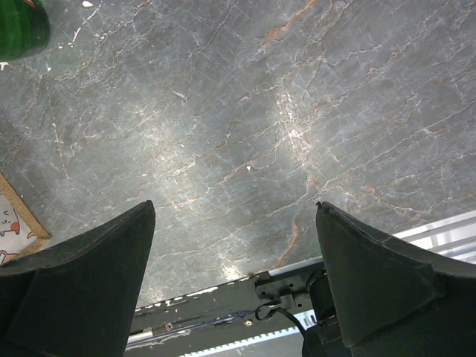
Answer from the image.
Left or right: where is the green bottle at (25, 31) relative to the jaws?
left
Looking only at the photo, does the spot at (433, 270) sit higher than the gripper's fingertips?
no
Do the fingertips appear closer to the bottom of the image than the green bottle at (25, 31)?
yes
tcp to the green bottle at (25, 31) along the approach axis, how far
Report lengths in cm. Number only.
17.3
